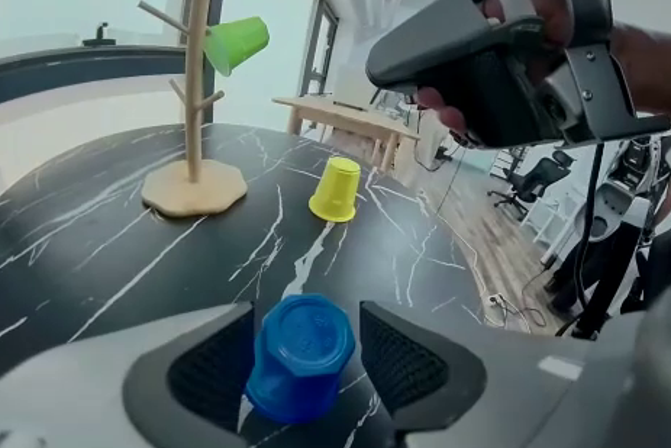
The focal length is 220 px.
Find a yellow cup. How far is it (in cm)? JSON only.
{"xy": [334, 199], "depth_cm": 30.8}
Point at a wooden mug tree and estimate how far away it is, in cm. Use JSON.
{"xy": [196, 186], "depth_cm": 30.0}
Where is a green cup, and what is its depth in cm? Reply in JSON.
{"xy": [234, 41], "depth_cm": 23.2}
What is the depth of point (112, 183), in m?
0.275
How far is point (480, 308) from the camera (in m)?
0.215
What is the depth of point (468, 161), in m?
4.052
